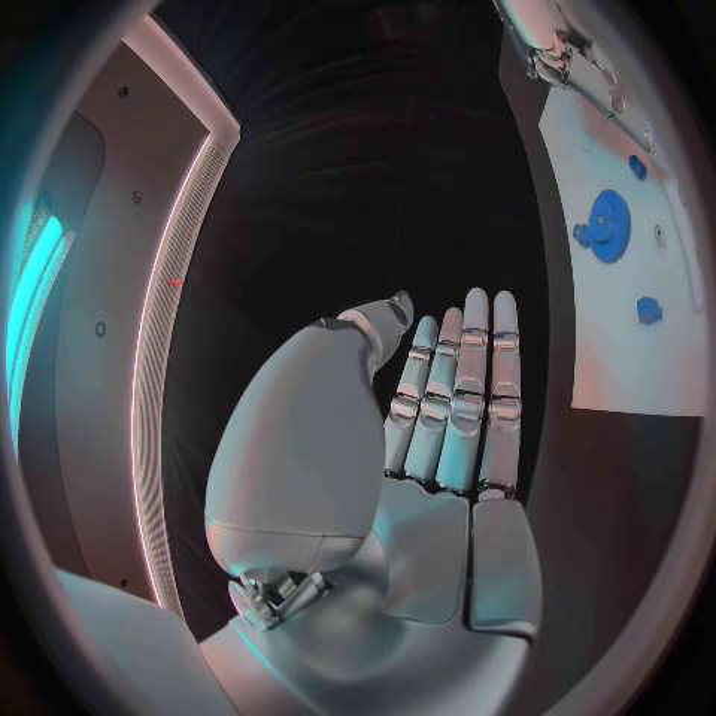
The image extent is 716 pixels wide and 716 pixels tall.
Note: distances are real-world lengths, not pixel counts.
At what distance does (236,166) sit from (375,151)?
3.404 ft

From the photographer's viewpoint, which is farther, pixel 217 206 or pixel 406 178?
pixel 217 206

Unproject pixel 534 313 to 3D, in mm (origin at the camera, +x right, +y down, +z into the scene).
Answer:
(530, -110, 487)

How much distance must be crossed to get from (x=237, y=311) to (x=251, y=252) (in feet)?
0.77

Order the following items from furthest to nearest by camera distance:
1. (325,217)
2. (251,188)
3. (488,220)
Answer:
(251,188) → (325,217) → (488,220)

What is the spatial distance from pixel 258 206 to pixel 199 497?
1.29 meters

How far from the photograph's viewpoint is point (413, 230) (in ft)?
2.13

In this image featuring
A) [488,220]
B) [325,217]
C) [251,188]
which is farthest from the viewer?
[251,188]

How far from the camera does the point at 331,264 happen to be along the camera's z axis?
0.71 metres

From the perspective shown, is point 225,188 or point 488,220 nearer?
point 488,220

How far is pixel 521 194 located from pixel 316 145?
987 mm

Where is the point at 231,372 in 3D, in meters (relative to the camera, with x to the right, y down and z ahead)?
(-0.576, 0.048, 0.796)

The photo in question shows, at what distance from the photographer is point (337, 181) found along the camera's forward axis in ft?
2.50

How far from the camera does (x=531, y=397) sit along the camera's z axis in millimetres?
436

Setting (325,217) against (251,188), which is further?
(251,188)

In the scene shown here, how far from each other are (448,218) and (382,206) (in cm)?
24.6

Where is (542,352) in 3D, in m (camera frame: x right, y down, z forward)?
(0.514, -0.013, 0.447)

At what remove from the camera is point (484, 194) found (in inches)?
23.64

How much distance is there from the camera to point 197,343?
894mm

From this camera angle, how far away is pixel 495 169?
0.60 m

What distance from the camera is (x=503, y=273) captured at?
0.56 meters

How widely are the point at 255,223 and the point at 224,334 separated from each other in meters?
0.47

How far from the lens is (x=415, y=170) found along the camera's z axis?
0.68 m
